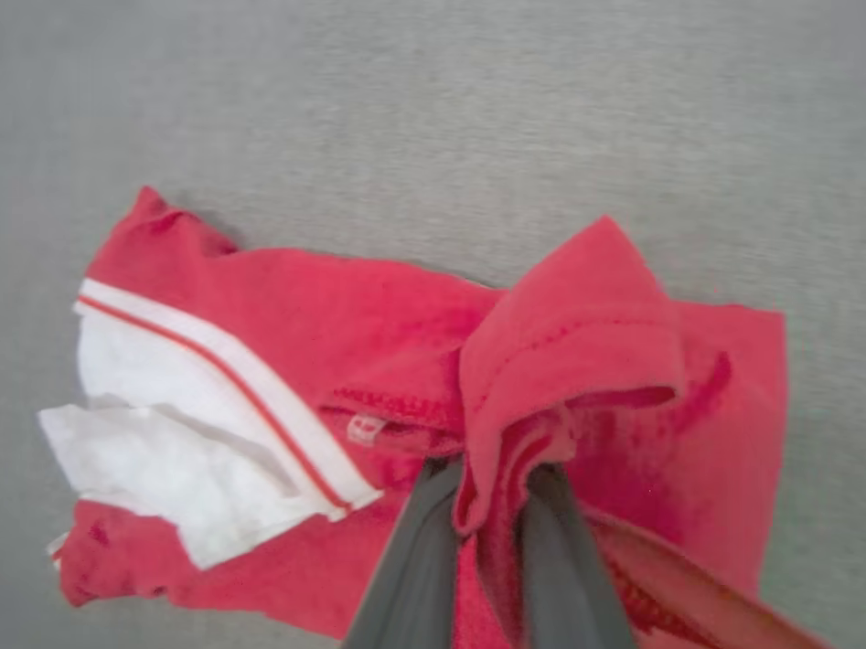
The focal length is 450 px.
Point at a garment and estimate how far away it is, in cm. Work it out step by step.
Pixel: (347, 367)
Opposite edges: (89, 407), (779, 453)
Size in the image = sqrt((779 - 89)^2 + (453 - 407)^2) = 692 px
Actual size ≈ 29.5 cm
Distance = focal length * actual size / size in the image = 450 * 29.5 / 692 = 19.2 cm
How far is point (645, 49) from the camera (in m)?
0.225
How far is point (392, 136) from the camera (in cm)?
23.0
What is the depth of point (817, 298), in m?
0.181
